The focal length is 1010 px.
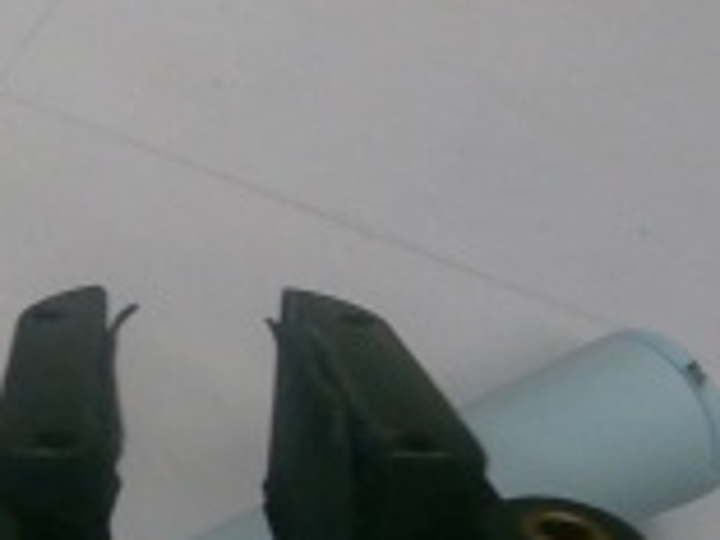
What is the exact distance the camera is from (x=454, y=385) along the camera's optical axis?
199 mm

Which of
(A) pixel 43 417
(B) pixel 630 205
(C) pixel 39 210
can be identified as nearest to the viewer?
(A) pixel 43 417

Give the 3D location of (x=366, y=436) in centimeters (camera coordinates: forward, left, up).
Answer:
(8.1, 0.0, -1.3)

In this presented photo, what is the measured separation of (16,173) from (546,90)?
0.389 feet

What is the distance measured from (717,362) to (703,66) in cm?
7.5

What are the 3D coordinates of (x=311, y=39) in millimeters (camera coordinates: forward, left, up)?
(241, 12, 53)

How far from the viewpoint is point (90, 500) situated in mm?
74

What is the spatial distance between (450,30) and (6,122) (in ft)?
0.341

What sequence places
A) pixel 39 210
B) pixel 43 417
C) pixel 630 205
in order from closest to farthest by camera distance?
pixel 43 417 → pixel 39 210 → pixel 630 205

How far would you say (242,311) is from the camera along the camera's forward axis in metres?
0.200

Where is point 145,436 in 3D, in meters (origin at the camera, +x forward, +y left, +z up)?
(0.183, 0.040, -0.031)

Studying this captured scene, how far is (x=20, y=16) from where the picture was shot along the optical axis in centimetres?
23.3

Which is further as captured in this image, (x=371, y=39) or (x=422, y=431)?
(x=371, y=39)

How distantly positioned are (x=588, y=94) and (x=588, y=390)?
0.296ft

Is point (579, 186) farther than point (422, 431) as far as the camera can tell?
Yes

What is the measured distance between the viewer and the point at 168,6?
0.788 feet

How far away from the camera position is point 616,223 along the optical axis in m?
0.225

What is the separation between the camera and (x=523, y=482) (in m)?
0.164

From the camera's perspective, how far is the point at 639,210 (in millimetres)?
228

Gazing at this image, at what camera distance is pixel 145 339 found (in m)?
0.194

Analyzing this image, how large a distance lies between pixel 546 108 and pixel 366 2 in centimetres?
4.9

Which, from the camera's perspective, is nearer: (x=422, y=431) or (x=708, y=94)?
(x=422, y=431)

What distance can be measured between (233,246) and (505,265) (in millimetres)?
55
